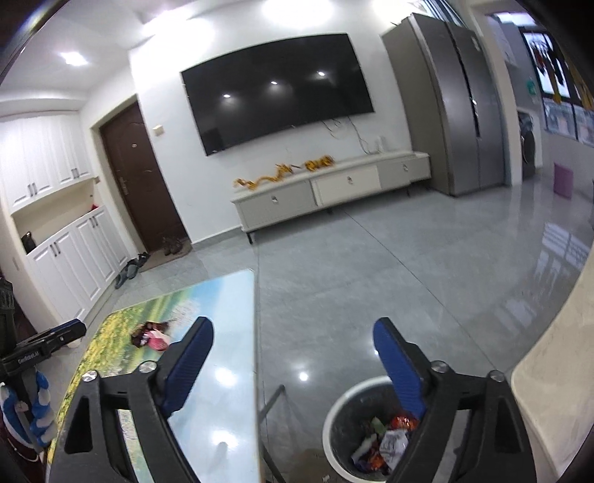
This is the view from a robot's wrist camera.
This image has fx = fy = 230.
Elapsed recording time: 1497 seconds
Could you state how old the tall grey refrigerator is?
The age of the refrigerator cannot be determined from the photo.

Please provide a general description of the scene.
The photo shows a bright indoor living area with a glossy grey tiled floor, a wall-mounted television above a low cabinet, and a tall grey refrigerator. A table with a colourful surface and an open bin containing rubbish are in the foreground, between and around two dark gripper jaws. White cabinets and a dark brown door are visible on the left.

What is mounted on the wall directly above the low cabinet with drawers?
A black television is mounted on the wall above the low cabinet.

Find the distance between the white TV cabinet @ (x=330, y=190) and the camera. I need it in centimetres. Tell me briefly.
It's roughly 183 cm from the lens.

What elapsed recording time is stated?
The stated elapsed recording time is 1497 seconds.

